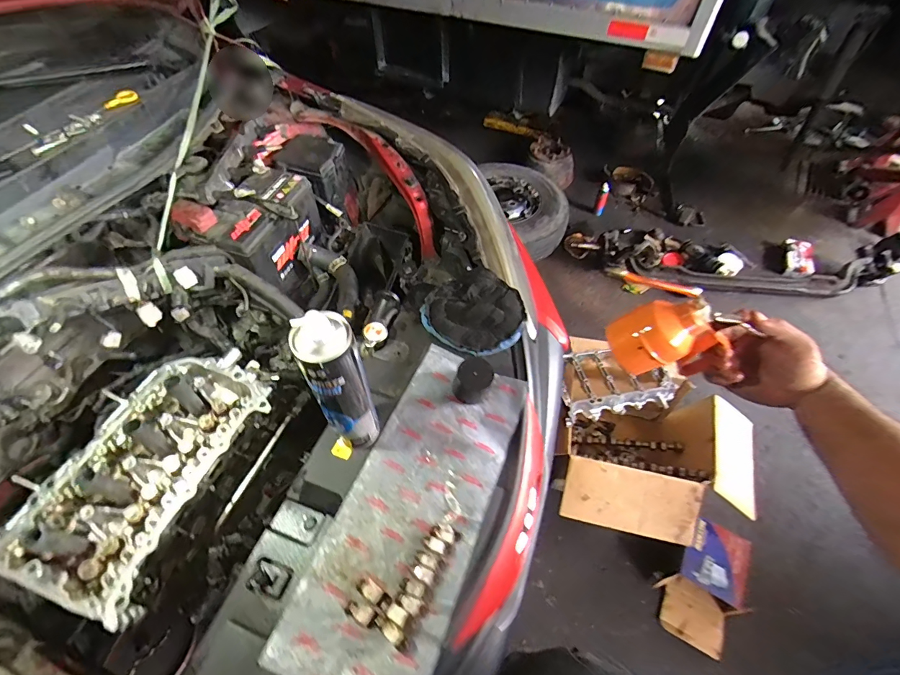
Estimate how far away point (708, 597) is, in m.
1.134
